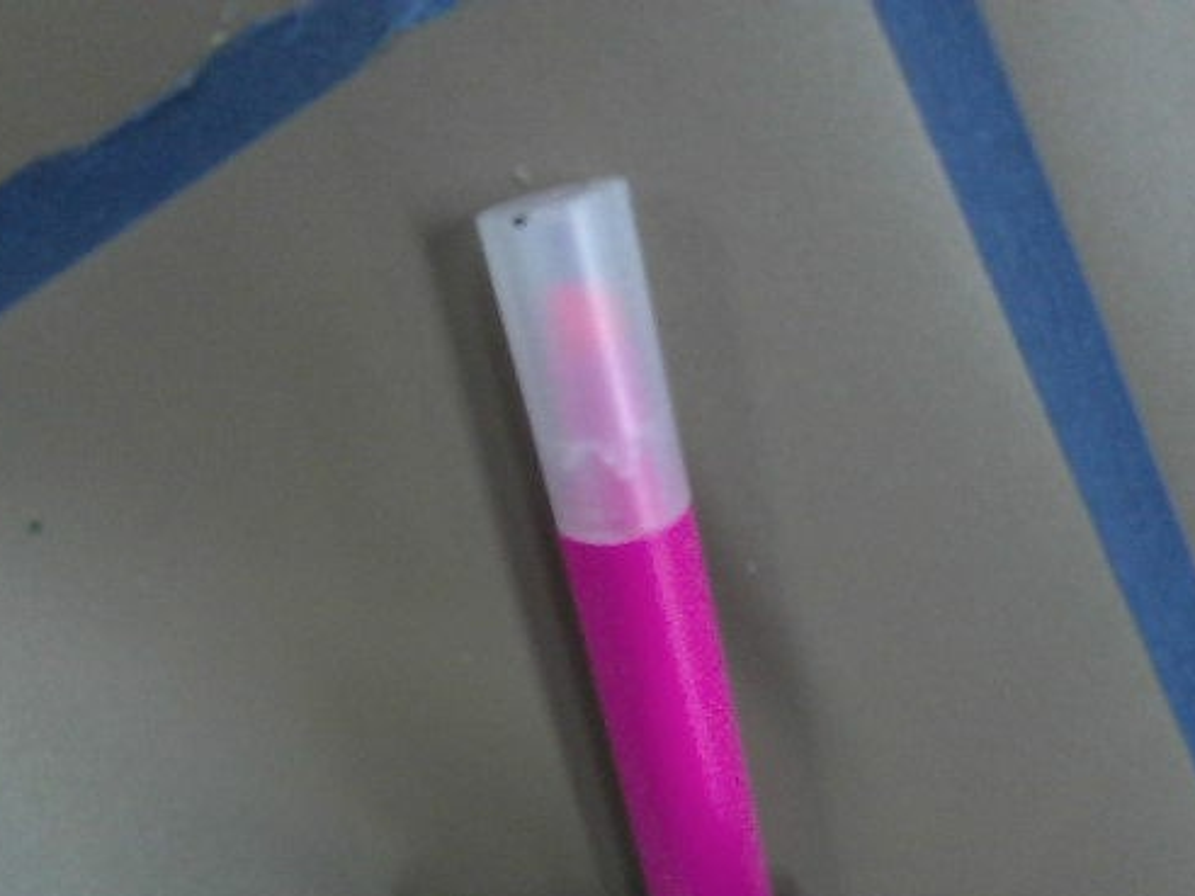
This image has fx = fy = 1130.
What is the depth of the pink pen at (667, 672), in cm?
13.6
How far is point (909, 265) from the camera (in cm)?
12.6
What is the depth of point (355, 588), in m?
0.13
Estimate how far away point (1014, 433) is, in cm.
13.5
